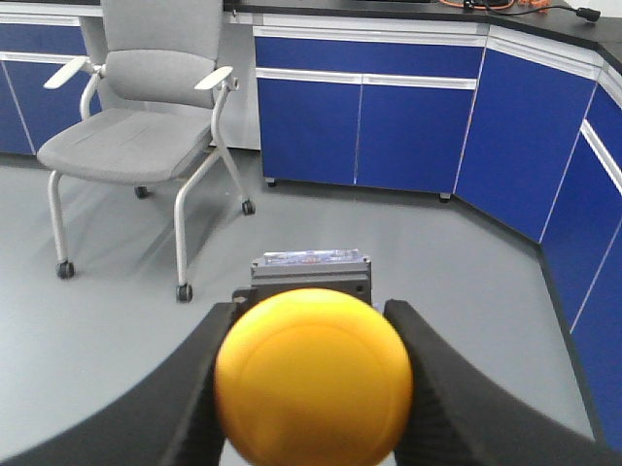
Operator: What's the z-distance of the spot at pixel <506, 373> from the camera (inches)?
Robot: 52.7 in
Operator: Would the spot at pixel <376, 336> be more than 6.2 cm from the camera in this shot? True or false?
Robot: true
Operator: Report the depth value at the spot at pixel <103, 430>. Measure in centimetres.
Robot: 6.5 cm
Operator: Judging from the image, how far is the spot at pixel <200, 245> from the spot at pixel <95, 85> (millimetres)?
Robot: 684 mm
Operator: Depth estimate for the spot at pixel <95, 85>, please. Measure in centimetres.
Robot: 174.5 cm
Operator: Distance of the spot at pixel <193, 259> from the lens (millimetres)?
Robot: 1741 mm
